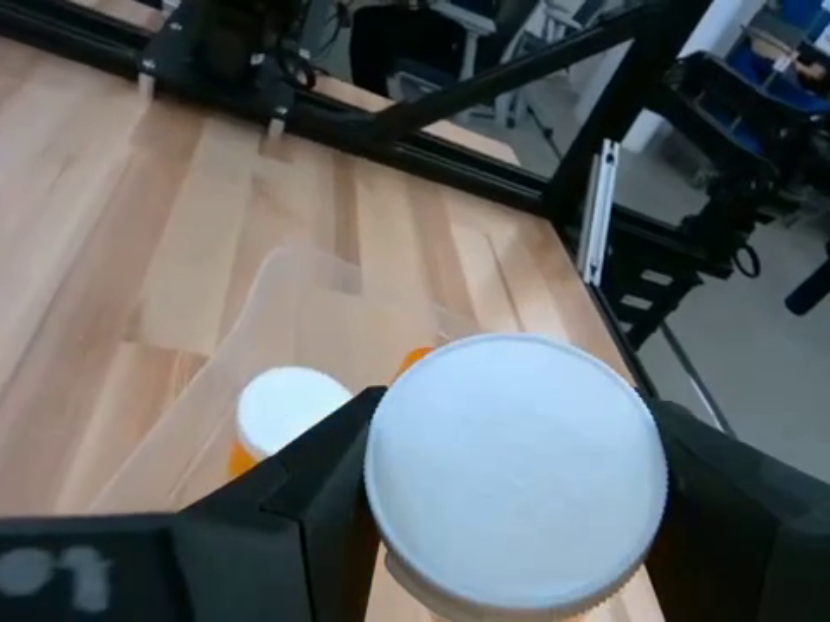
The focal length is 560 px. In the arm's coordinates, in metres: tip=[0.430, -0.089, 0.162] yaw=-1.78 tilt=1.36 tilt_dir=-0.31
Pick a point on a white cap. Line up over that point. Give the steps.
White cap: at (519, 470)
Where the gripper would land: (507, 414)
Error right in the picture ≈ -0.004 m
Error up in the picture ≈ -0.023 m
Picture right, in the arm's axes = (cos(yaw), sin(yaw)) = (cos(-1.78), sin(-1.78)) = (-0.208, -0.978)
Picture up, in the arm's axes = (-sin(yaw), cos(yaw)) = (0.978, -0.208)
Move = error right × picture right + error up × picture up = -0.004 × (-0.208, -0.978) + (-0.023) × (0.978, -0.208) = (-0.022, 0.009) m
Target = tip + move = (0.430, -0.089) + (-0.022, 0.009) = (0.408, -0.080) m
Length of the move = √((-0.022)² + 0.009²) = 0.024 m
Lined up already (within 0.02 m)? 0.024 ≥ 0.02, so no
